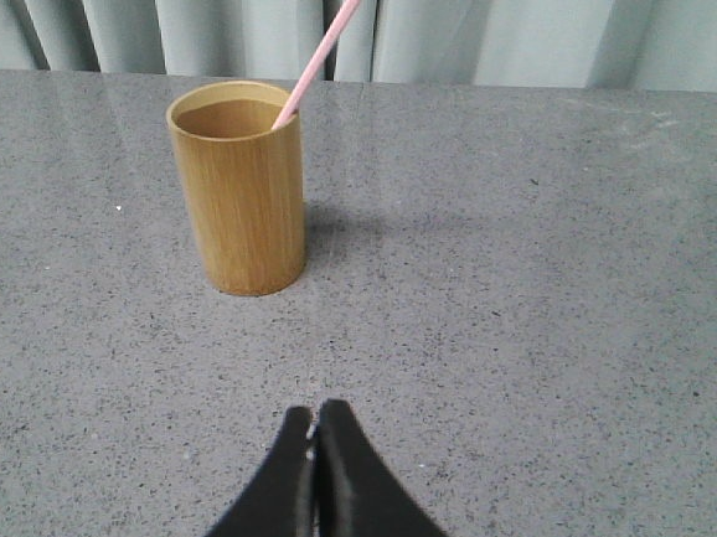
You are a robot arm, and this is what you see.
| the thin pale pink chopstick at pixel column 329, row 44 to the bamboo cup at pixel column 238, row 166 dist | 0.09 m |
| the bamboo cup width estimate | 0.08 m |
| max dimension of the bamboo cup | 0.15 m |
